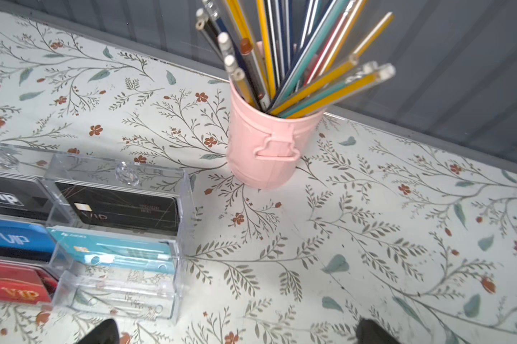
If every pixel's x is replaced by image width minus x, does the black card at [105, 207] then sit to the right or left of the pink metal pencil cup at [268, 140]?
right

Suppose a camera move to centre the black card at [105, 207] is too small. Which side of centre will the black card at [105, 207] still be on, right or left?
left

